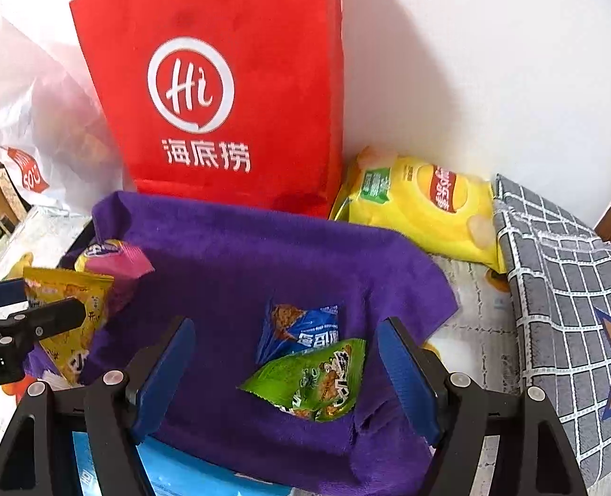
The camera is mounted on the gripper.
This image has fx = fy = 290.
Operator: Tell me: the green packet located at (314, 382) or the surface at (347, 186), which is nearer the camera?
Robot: The green packet located at (314, 382) is closest.
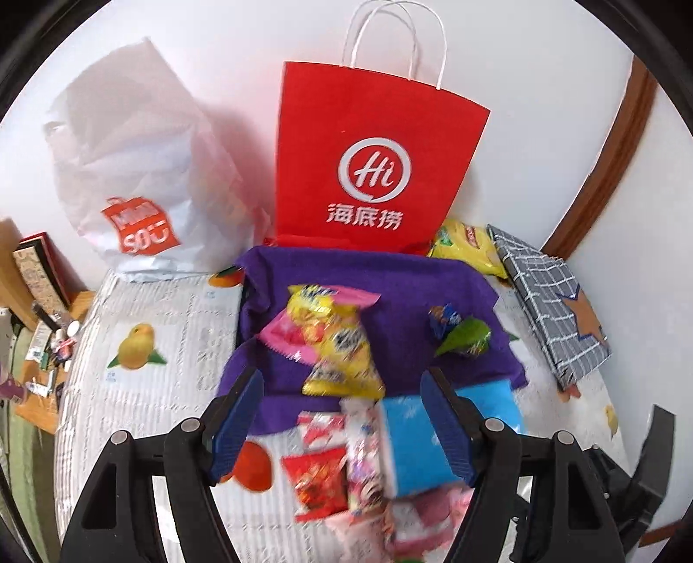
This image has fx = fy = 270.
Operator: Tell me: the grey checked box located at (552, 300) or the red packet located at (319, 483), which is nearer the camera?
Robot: The red packet is closest.
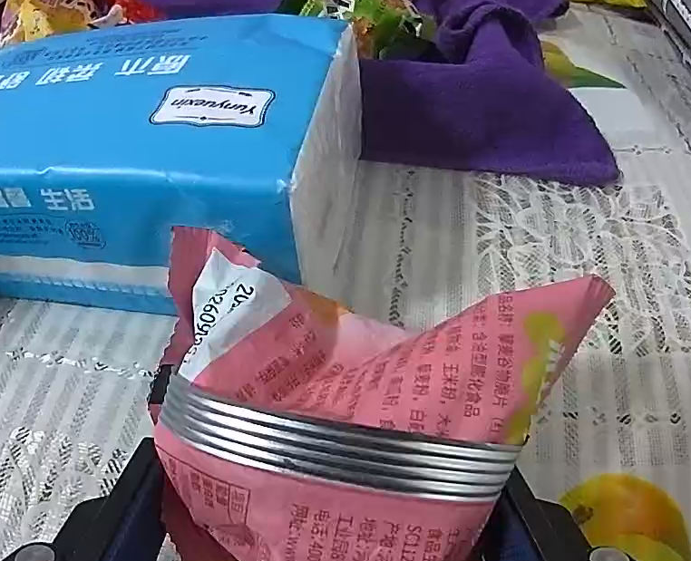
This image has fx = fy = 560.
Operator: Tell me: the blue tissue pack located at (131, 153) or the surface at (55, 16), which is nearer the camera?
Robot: The blue tissue pack located at (131, 153) is closest.
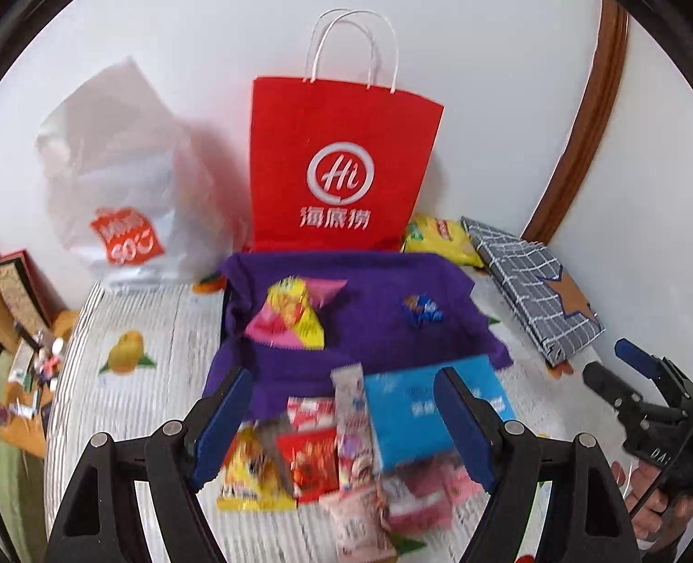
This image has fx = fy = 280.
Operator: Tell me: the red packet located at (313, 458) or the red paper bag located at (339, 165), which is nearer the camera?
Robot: The red packet is closest.
